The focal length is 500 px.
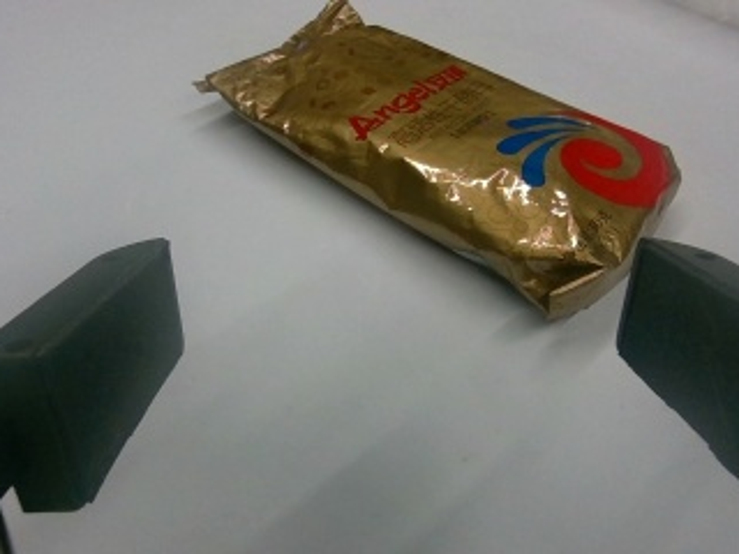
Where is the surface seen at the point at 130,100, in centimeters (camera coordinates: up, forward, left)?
(8.7, 24.4, 11.7)

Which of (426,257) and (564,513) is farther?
(426,257)

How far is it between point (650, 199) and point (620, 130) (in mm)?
36

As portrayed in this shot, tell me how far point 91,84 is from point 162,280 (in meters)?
0.22

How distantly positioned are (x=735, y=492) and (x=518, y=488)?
57 mm

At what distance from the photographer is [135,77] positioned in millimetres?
258

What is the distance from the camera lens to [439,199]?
167 millimetres

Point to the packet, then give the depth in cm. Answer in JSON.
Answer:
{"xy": [453, 148], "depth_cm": 17.3}

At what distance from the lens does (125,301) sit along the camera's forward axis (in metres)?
0.08

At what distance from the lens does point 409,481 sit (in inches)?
5.15

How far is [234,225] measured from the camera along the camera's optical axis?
0.19 metres

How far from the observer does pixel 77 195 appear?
0.654 ft

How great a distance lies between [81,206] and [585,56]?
26.9 centimetres

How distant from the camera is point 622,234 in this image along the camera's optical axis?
0.15 m

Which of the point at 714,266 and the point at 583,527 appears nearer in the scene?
the point at 714,266

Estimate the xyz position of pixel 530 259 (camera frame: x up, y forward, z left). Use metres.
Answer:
(0.005, 0.153, -0.049)

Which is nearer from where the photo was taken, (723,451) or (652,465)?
(723,451)

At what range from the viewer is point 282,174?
210 millimetres
